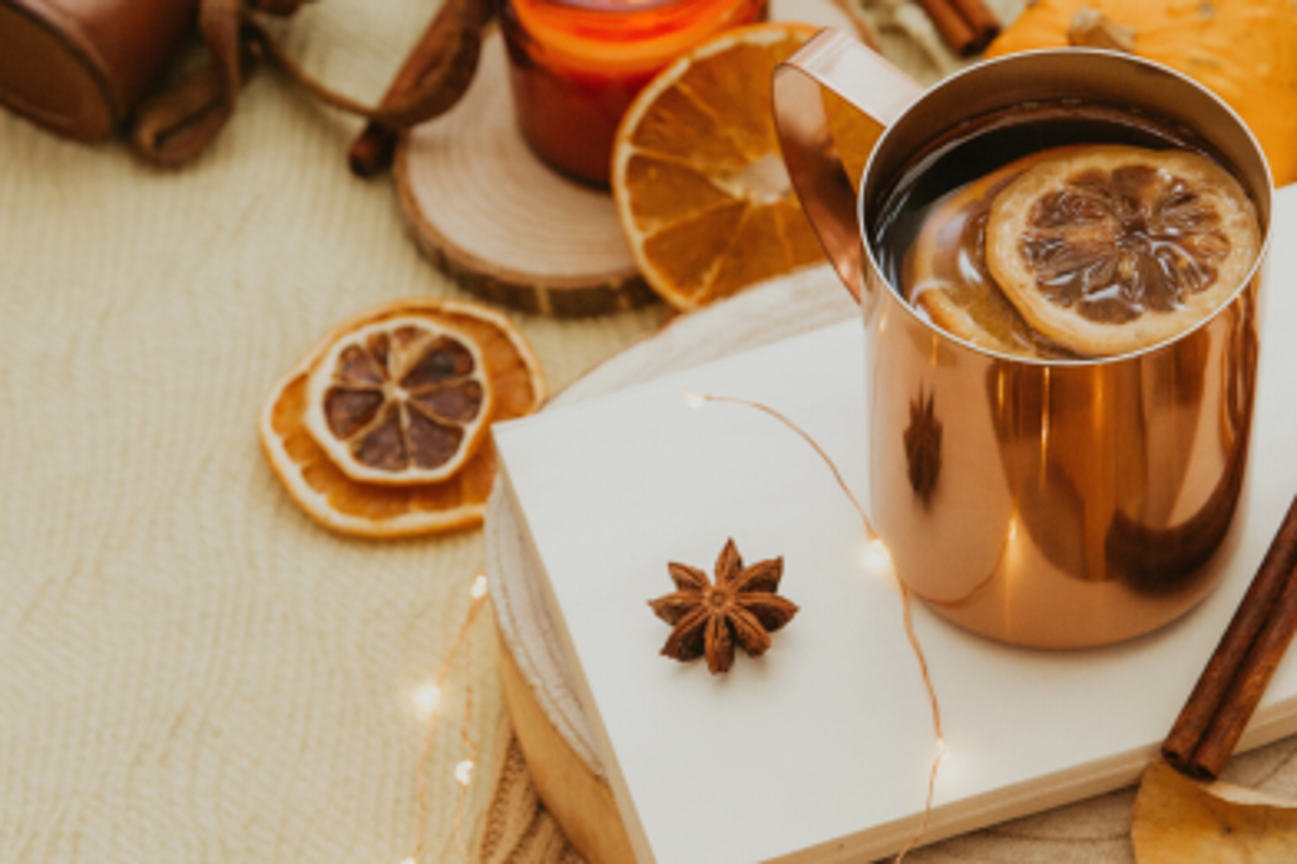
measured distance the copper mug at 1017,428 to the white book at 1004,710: 9 cm
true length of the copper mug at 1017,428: 13 cm
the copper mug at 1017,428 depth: 54 cm
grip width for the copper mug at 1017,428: 8 cm
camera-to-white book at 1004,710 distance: 60 cm
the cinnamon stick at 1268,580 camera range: 60 cm
